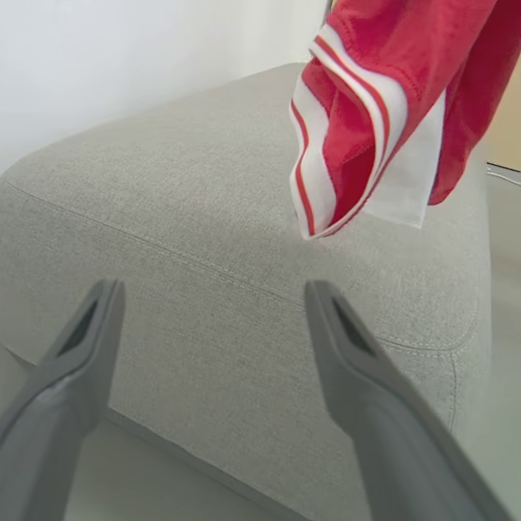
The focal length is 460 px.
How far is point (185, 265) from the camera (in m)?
0.416
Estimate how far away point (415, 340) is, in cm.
36.6
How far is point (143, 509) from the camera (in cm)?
55.6
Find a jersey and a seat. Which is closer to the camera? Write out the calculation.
Jersey: at (420, 64), depth ≈ 19.9 cm
Seat: at (204, 215), depth ≈ 44.3 cm
Depths: 19.9 < 44.3
Answer: jersey
